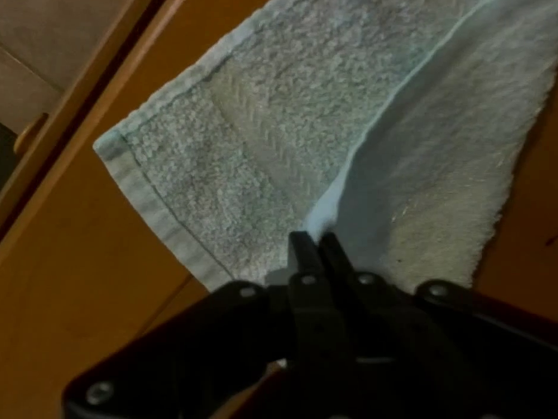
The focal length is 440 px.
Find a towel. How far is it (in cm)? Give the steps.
Pixel: (347, 125)
Endpoints: (97, 139), (526, 139)
Apparent size = 526 - 97 = 429 px
True size ≈ 19.4 cm
Distance from the camera = focal length · true size / apparent size = 440 · 19.4 / 429 = 19.9 cm
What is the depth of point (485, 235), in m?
0.218
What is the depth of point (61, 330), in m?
0.244
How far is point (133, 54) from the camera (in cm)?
19.6
